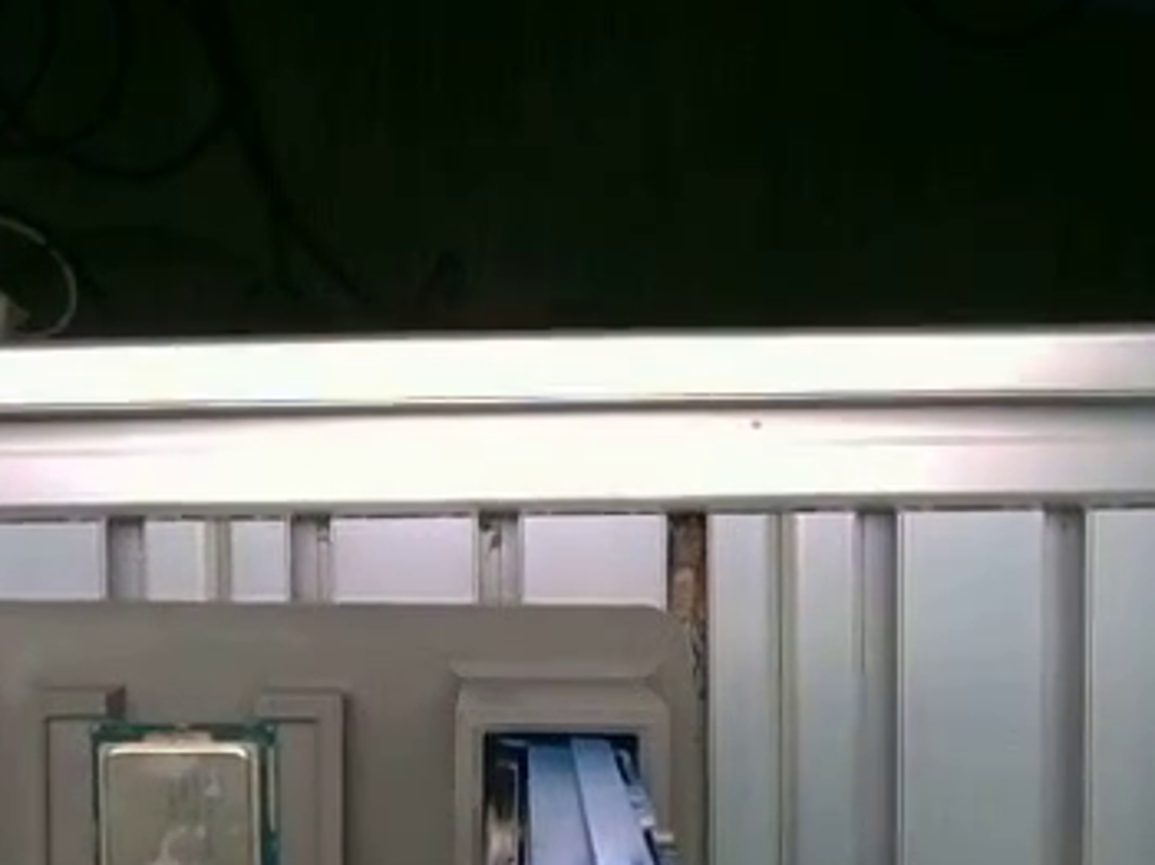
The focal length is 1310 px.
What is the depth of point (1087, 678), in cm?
27.7
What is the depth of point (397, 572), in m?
0.28
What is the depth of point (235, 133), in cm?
110.8
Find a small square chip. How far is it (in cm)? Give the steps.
Location: (179, 787)
Edges: (97, 815), (272, 815)
Apparent span = 272 - 97 = 175 px
True span ≈ 3.5 cm
Depth = focal length * true span / apparent span = 1310 * 3.5 / 175 = 26.2 cm
